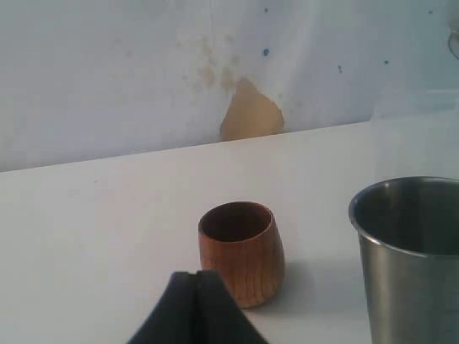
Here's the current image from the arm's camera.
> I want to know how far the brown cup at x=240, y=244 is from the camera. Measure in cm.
31.9 centimetres
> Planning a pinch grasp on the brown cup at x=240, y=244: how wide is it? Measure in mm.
68 millimetres
